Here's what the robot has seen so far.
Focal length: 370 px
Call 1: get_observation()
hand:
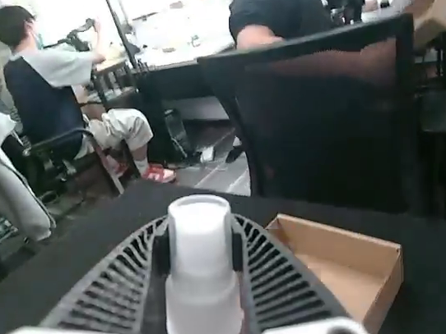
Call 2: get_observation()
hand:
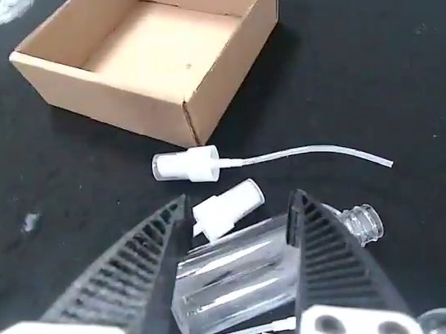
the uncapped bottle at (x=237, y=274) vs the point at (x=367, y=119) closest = The uncapped bottle at (x=237, y=274).
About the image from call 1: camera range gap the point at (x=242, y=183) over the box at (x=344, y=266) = 1.48 meters.
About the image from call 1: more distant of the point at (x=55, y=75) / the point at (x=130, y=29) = The point at (x=130, y=29).
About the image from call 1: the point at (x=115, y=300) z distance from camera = 0.09 meters.
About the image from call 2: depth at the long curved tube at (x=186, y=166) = 0.24 meters.
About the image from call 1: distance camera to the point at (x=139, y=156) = 2.15 meters.
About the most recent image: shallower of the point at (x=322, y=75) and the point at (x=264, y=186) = The point at (x=264, y=186).
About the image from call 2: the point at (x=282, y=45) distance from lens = 0.31 meters.
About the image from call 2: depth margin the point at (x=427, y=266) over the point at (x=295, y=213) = 0.07 meters.
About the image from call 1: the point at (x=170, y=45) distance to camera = 2.44 meters.
